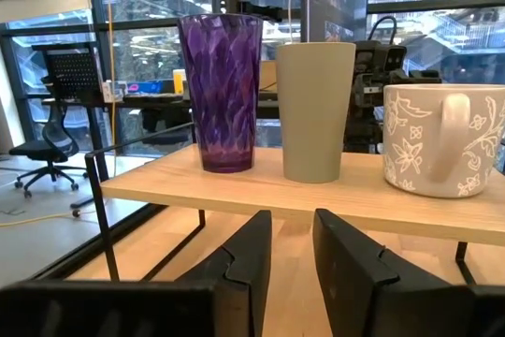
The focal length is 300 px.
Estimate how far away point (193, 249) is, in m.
0.455
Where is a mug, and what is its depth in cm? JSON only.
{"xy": [445, 118], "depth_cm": 21.8}
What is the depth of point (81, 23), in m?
3.400
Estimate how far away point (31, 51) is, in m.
3.452
